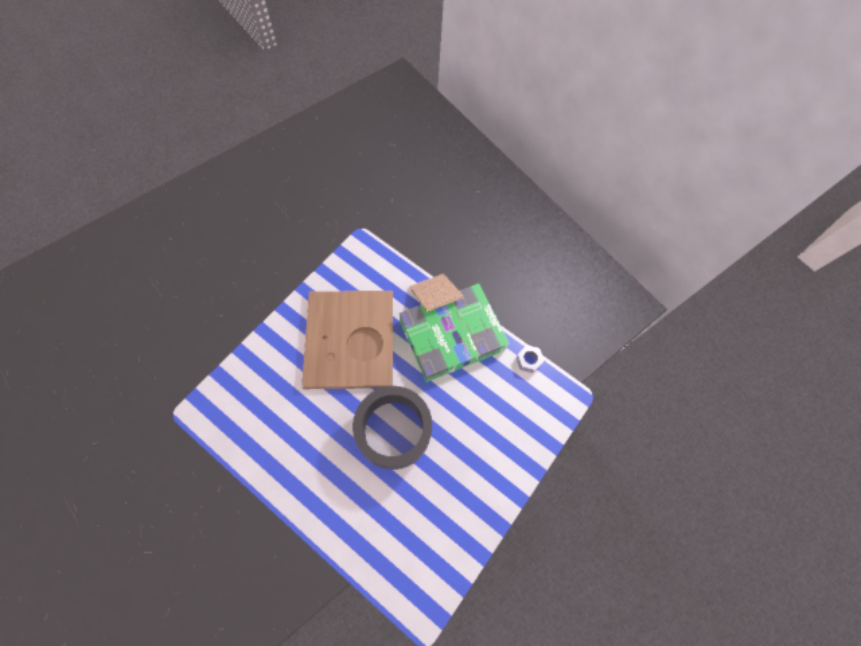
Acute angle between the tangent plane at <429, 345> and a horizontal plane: 0°
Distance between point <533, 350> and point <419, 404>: 18.5 cm
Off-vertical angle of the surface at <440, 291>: 55°
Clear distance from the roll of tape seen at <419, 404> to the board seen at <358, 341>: 0.9 cm
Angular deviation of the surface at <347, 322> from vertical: 90°
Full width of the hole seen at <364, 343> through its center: 5.2 cm
